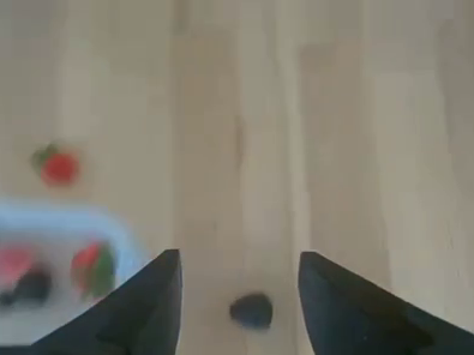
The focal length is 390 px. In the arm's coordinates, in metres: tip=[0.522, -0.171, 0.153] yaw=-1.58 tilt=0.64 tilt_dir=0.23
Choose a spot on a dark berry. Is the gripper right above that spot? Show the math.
Dark berry: pixel (251, 311)
Where the gripper would land: (259, 303)
Gap right in the image ≈ -0.005 m
Gap up in the image ≈ -0.005 m
Image right, in the arm's axes = (cos(yaw), sin(yaw)) = (cos(-1.58), sin(-1.58)) = (-0.009, -1.000)
Image up, in the arm's axes = (-sin(yaw), cos(yaw)) = (1.000, -0.009)
Move = gap right × image right + gap up × image up = -0.005 × (-0.009, -1.000) + (-0.005) × (1.000, -0.009) = (-0.005, 0.005) m
Target = tip + move = (0.522, -0.171) + (-0.005, 0.005) = (0.517, -0.166) m
Distance to move = √((-0.005)² + 0.005²) = 0.007 m
Lined up (within 0.02 m)? 0.007 < 0.02, so yes
